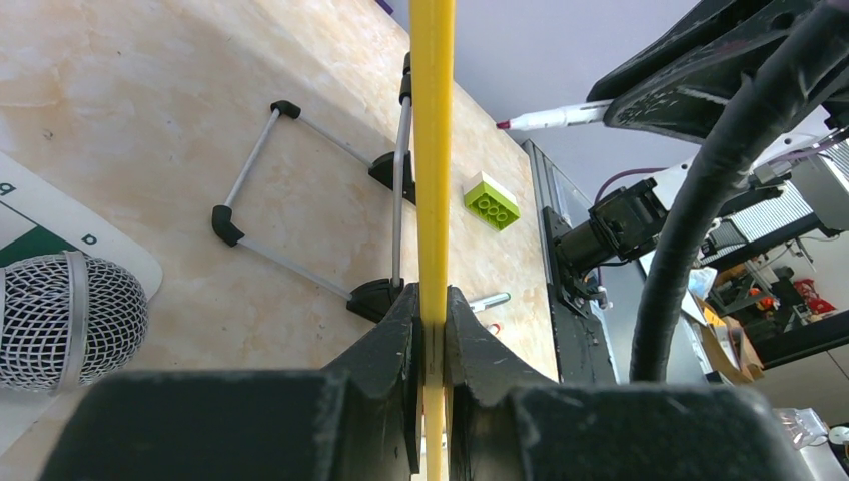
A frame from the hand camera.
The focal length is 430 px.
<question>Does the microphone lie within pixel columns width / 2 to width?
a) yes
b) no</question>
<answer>b</answer>
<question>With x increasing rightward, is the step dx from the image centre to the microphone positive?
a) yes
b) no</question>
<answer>b</answer>
